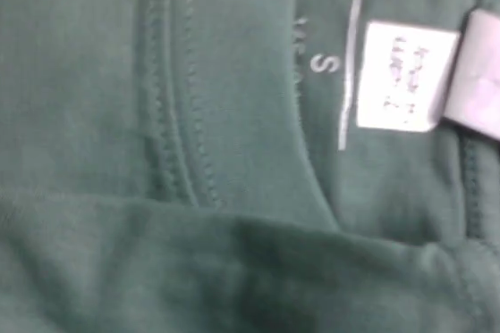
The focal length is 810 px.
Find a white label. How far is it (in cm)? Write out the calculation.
Position in the image: (408, 53)
Edges: (398, 129), (413, 26)
Size in the image = √((413 - 398)² + (129 - 26)²) = 104 px
True size ≈ 2.1 cm
Distance = focal length × true size / size in the image = 810 × 2.1 / 104 = 16.4 cm
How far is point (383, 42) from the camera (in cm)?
16.2
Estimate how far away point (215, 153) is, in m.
0.154
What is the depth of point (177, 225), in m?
0.151
